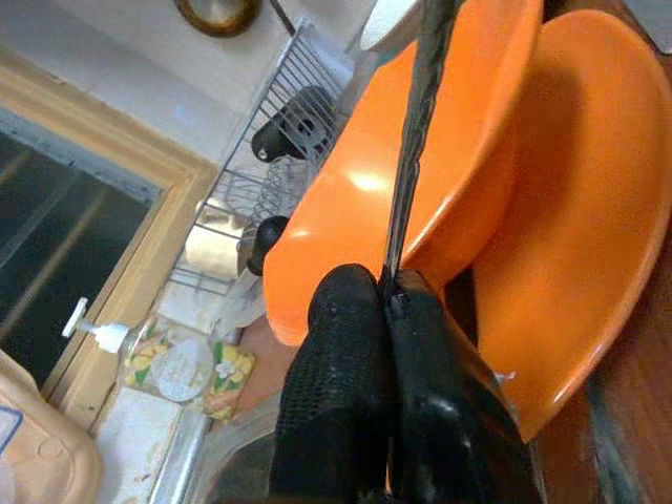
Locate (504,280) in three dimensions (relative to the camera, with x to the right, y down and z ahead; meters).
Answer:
(0.067, 0.011, 0.172)

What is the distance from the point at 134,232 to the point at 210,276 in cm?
21.6

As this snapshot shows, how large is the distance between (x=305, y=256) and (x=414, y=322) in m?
0.208

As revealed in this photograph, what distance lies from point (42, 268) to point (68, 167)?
0.183 m

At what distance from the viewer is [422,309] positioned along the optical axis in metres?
0.073

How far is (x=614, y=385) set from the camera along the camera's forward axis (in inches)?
4.92

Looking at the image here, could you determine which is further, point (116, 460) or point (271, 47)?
point (271, 47)

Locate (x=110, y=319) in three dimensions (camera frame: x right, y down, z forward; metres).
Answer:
(-0.304, 0.088, 0.559)

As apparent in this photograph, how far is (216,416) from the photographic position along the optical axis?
1.452 feet

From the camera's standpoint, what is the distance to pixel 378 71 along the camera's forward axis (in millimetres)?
280

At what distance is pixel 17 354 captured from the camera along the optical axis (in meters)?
0.533

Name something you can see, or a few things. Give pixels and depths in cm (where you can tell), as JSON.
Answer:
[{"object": "thin silver utensil", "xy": [420, 117]}, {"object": "plate", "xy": [572, 210], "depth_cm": 15.5}]

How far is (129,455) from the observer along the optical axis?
1.564 ft

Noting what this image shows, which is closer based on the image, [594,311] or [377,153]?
[594,311]

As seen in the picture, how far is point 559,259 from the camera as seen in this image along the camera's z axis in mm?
151

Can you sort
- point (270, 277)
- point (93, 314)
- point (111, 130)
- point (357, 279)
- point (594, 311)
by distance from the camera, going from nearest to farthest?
point (357, 279), point (594, 311), point (270, 277), point (93, 314), point (111, 130)

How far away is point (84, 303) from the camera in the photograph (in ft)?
1.320

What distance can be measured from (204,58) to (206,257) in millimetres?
450
